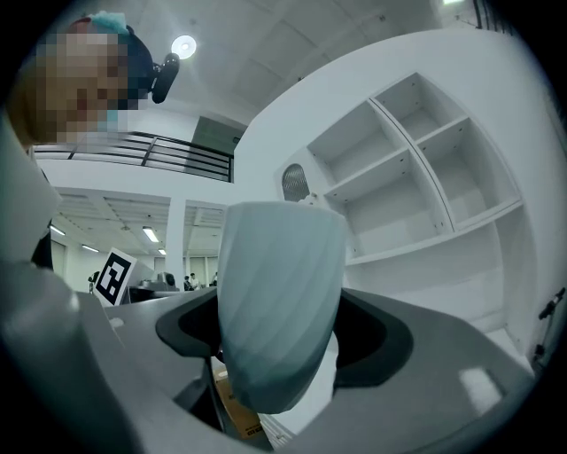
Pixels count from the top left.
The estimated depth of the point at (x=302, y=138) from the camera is 102 cm.
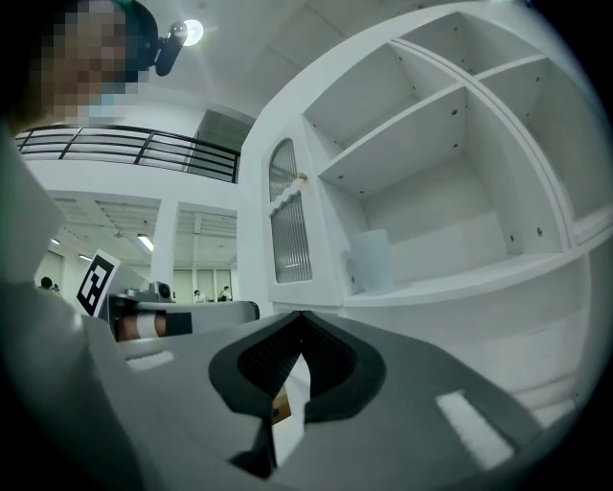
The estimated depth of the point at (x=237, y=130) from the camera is 267 cm.
